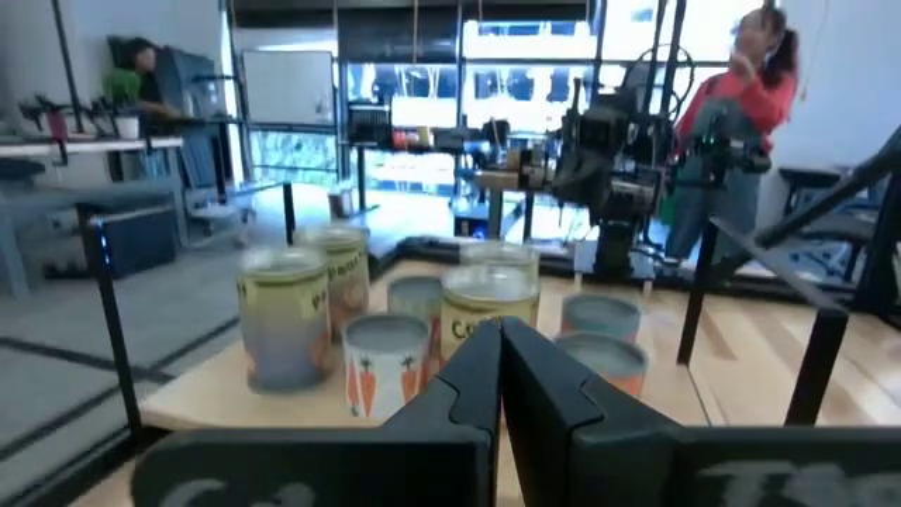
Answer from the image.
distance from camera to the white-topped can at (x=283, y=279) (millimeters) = 315
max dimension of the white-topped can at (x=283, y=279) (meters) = 0.105
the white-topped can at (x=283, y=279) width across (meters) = 0.060
